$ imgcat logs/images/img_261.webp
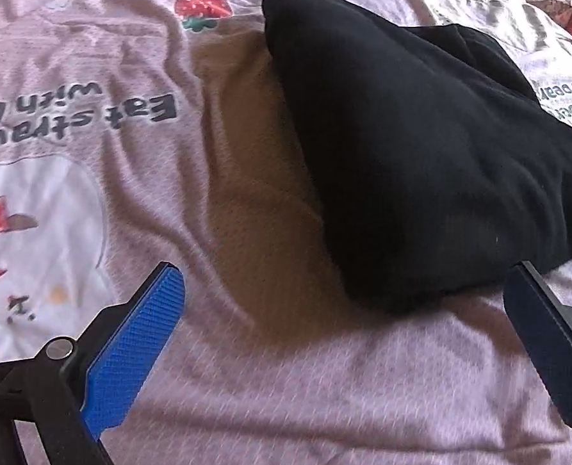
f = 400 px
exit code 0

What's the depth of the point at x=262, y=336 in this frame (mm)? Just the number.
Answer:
182
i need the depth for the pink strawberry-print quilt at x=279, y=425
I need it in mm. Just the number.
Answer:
158
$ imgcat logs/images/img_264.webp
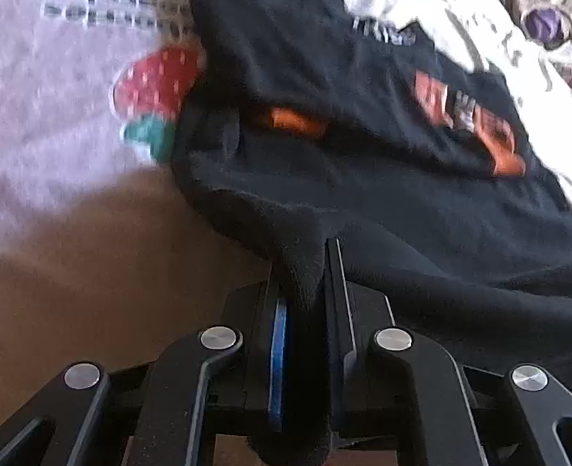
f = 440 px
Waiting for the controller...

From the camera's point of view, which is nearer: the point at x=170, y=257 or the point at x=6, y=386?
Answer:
point at x=6, y=386
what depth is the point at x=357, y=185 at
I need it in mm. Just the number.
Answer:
292
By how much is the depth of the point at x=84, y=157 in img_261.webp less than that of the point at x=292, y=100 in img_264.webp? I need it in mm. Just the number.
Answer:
67
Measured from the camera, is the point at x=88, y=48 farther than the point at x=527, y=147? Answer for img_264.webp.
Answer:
no
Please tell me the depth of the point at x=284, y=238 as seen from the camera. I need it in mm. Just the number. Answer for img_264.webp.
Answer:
120
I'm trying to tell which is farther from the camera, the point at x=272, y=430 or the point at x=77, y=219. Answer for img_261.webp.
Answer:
point at x=77, y=219
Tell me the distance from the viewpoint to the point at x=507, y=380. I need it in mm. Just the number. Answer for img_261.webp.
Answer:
183
